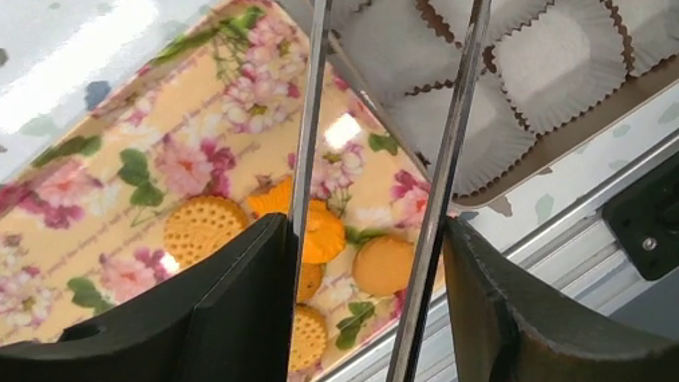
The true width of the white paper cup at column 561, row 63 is 70mm.
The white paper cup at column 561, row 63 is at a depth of 305mm.
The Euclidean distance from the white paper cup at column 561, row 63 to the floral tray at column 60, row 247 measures 314mm.
